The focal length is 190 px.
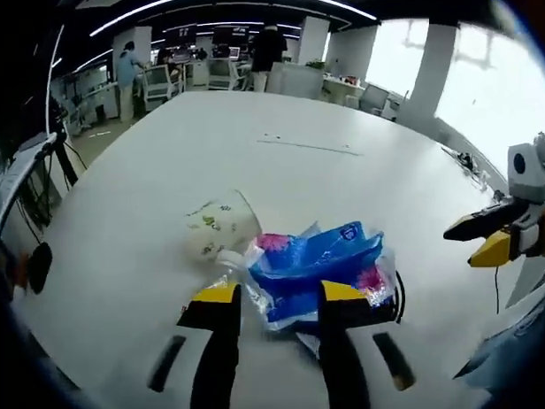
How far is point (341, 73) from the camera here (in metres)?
4.053

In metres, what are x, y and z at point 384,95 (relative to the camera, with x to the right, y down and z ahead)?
(1.696, -1.671, 2.114)

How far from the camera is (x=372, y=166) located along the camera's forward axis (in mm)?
428

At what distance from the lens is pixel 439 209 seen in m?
0.345

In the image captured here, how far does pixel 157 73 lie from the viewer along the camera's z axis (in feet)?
5.892

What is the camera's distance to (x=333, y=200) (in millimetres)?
314

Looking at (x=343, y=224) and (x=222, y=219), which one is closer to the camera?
(x=222, y=219)

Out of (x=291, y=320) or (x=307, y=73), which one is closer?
(x=291, y=320)

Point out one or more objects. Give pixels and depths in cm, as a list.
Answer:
- blue plastic packet (318, 267): 15.5 cm
- patterned paper cup (221, 225): 18.1 cm

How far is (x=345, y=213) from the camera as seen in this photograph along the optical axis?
0.964 feet

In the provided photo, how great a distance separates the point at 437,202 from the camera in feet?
1.203

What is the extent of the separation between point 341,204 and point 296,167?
0.397ft

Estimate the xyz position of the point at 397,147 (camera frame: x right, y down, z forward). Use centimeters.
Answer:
(48.9, -22.3, 58.8)

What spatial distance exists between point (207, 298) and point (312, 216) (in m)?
0.220

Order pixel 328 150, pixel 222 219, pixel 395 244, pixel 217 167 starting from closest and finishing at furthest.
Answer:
pixel 222 219, pixel 395 244, pixel 217 167, pixel 328 150

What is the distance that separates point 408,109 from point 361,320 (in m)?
1.846

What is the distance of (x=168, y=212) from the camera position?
253mm

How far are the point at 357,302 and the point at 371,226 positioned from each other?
233 millimetres
